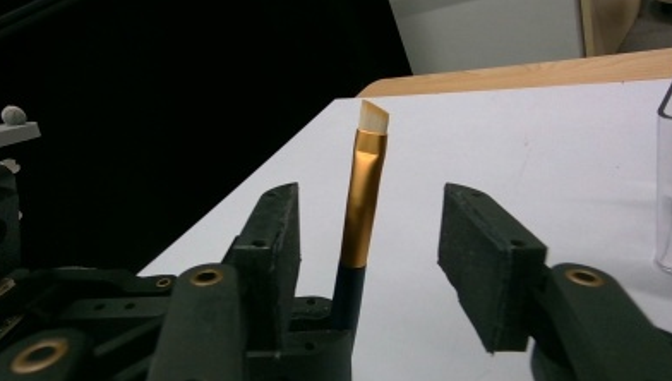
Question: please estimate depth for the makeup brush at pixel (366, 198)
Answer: 0.092 m

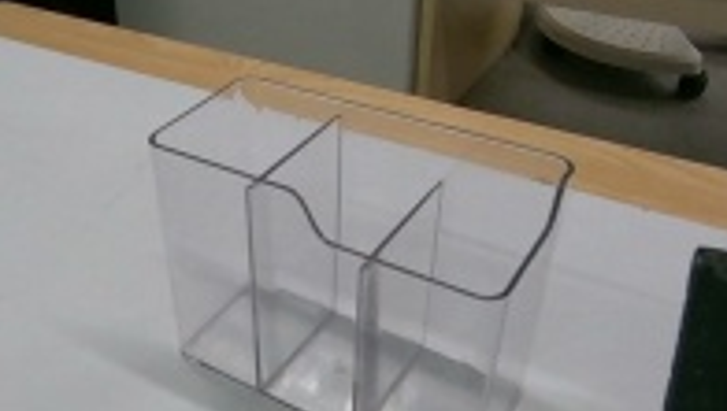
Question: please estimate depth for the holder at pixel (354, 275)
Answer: 0.246 m

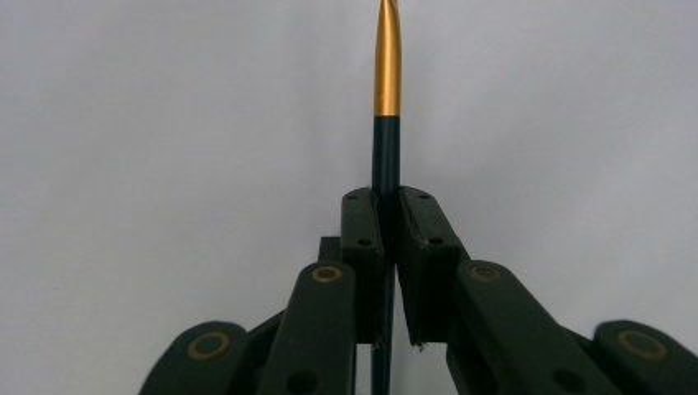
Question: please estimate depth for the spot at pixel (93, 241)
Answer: 0.131 m

